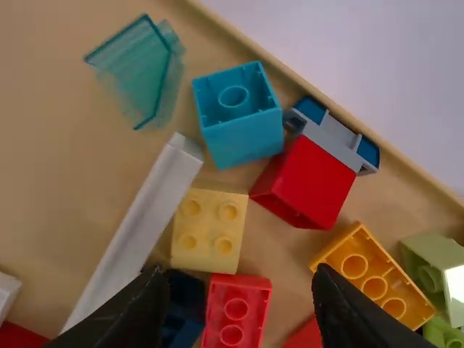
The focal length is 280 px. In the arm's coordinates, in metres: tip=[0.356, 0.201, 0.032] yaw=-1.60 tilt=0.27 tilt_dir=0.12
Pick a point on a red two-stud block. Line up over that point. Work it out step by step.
Red two-stud block: pixel (235, 312)
Where the gripper would land: (242, 235)
Error right in the picture ≈ -0.004 m
Error up in the picture ≈ -0.046 m
Picture right, in the arm's axes = (cos(yaw), sin(yaw)) = (cos(-1.60), sin(-1.60)) = (-0.029, -1.000)
Picture up, in the arm's axes = (-sin(yaw), cos(yaw)) = (1.000, -0.029)
Move = error right × picture right + error up × picture up = -0.004 × (-0.029, -1.000) + (-0.046) × (1.000, -0.029) = (-0.046, 0.005) m
Goal = tip + move = (0.356, 0.201) + (-0.046, 0.005) = (0.310, 0.206) m
Length of the move = √((-0.046)² + 0.005²) = 0.046 m
Lined up before the move (within 0.02 m)? 0.046 ≥ 0.02, so no
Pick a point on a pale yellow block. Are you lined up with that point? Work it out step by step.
Pale yellow block: pixel (209, 230)
Where the gripper would land: (242, 235)
Error right in the picture ≈ -0.015 m
Error up in the picture ≈ 0.003 m
Picture right, in the arm's axes = (cos(yaw), sin(yaw)) = (cos(-1.60), sin(-1.60)) = (-0.029, -1.000)
Picture up, in the arm's axes = (-sin(yaw), cos(yaw)) = (1.000, -0.029)
Move = error right × picture right + error up × picture up = -0.015 × (-0.029, -1.000) + 0.003 × (1.000, -0.029) = (0.003, 0.015) m
Goal = tip + move = (0.356, 0.201) + (0.003, 0.015) = (0.359, 0.216) m
Length of the move = √(0.003² + 0.015²) = 0.015 m
Lined up (within 0.02 m)? 0.015 < 0.02, so yes
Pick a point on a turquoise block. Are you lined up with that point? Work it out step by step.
Turquoise block: pixel (243, 138)
Where the gripper would land: (242, 235)
Error right in the picture ≈ 0.001 m
Error up in the picture ≈ 0.045 m
Picture right, in the arm's axes = (cos(yaw), sin(yaw)) = (cos(-1.60), sin(-1.60)) = (-0.029, -1.000)
Picture up, in the arm's axes = (-sin(yaw), cos(yaw)) = (1.000, -0.029)
Move = error right × picture right + error up × picture up = 0.001 × (-0.029, -1.000) + 0.045 × (1.000, -0.029) = (0.045, -0.002) m
Goal = tip + move = (0.356, 0.201) + (0.045, -0.002) = (0.401, 0.199) m
Length of the move = √(0.045² + (-0.002)²) = 0.045 m
Lined up (within 0.02 m)? 0.045 ≥ 0.02, so no
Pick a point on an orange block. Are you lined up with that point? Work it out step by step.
Orange block: pixel (372, 275)
Where the gripper would land: (242, 235)
Error right in the picture ≈ 0.064 m
Error up in the picture ≈ -0.022 m
Picture right, in the arm's axes = (cos(yaw), sin(yaw)) = (cos(-1.60), sin(-1.60)) = (-0.029, -1.000)
Picture up, in the arm's axes = (-sin(yaw), cos(yaw)) = (1.000, -0.029)
Move = error right × picture right + error up × picture up = 0.064 × (-0.029, -1.000) + (-0.022) × (1.000, -0.029) = (-0.024, -0.063) m
Goal = tip + move = (0.356, 0.201) + (-0.024, -0.063) = (0.332, 0.138) m
Length of the move = √((-0.024)² + (-0.063)²) = 0.067 m
Lined up (within 0.02 m)? 0.067 ≥ 0.02, so no
